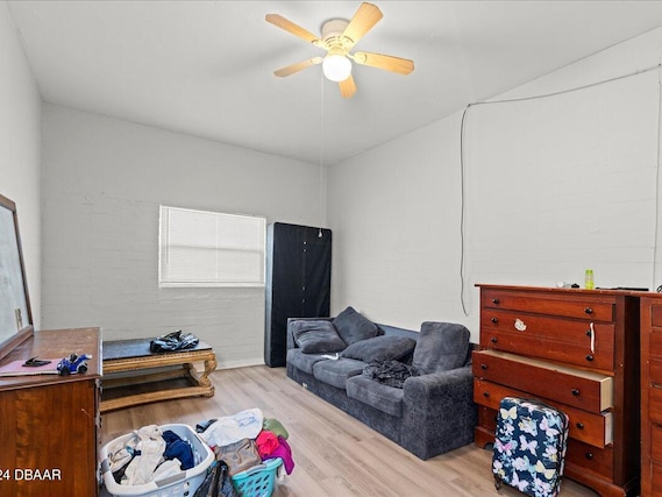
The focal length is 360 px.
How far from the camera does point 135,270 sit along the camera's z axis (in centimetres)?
422

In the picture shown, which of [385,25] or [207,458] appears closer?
[207,458]

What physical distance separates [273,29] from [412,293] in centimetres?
286

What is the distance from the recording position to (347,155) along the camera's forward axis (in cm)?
519

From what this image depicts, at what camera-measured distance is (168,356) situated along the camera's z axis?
3529mm

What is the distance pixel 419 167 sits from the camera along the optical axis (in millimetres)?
4077

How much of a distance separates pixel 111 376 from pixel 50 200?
1935 millimetres

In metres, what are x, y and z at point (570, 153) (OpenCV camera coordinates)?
(1.83, -0.73, 2.73)

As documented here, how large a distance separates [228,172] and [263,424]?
341cm

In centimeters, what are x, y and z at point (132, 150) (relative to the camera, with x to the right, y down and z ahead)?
(-229, -113, 425)

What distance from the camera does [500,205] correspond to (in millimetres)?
3202

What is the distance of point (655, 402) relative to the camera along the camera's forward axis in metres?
1.87

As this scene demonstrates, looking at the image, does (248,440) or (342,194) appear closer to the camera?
(248,440)

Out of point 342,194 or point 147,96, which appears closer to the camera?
point 147,96

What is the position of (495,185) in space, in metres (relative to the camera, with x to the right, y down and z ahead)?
(1.49, -0.57, 3.26)

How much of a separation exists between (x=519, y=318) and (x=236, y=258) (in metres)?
3.55

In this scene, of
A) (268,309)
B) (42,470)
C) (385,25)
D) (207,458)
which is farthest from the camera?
(268,309)

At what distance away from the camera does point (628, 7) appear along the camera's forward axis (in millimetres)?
2139

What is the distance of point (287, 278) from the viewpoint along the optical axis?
4928 mm

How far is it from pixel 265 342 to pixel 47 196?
296 cm

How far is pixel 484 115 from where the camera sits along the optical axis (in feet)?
11.0

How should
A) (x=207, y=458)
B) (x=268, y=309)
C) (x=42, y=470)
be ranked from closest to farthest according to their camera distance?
(x=42, y=470) < (x=207, y=458) < (x=268, y=309)

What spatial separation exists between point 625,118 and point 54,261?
5143 millimetres
